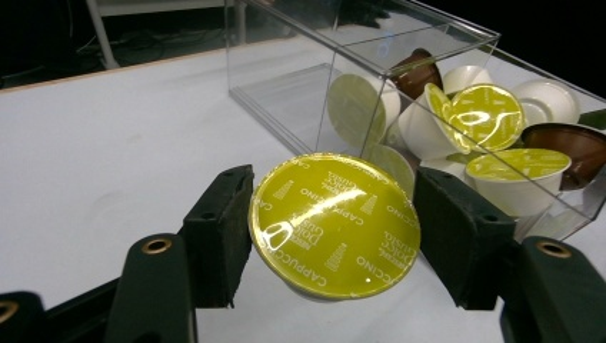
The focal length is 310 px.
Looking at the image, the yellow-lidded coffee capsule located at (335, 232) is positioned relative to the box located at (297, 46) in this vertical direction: down.
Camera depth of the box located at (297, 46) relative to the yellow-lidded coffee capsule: farther.
